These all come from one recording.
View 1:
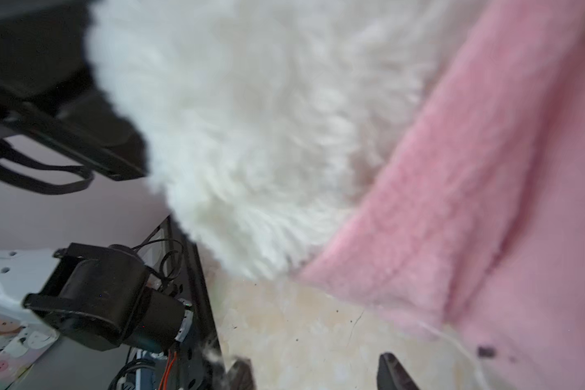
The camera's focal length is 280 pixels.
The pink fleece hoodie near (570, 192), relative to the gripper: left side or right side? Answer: right
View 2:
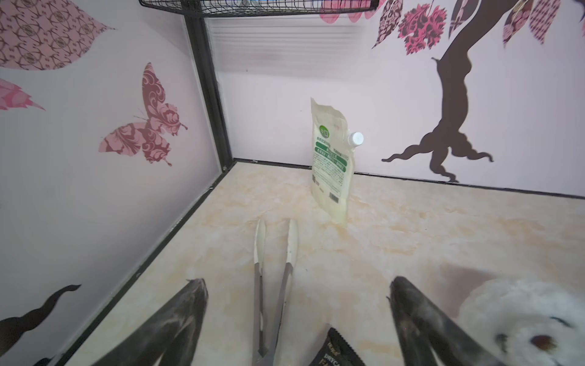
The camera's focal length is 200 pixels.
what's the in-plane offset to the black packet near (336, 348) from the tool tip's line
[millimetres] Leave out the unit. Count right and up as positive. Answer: [49, -186]
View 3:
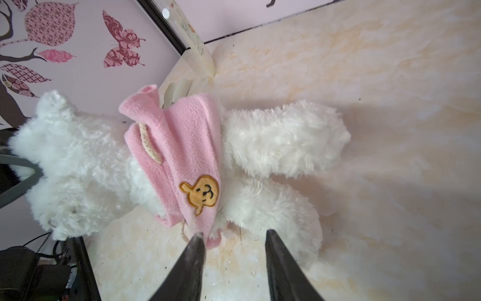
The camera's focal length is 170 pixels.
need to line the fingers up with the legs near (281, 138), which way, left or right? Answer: right
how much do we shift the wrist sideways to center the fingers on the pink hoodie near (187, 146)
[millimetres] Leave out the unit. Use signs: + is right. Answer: -37
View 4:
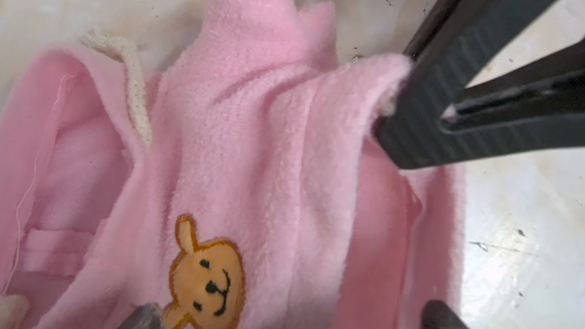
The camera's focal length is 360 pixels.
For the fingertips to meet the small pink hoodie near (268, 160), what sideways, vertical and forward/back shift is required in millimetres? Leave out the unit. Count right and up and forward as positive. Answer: [-4, 32, 25]
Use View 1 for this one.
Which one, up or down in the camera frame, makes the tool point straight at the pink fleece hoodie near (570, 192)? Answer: up
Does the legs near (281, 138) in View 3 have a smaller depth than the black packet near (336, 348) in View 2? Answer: Yes
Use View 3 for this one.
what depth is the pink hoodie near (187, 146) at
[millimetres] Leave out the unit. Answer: 143
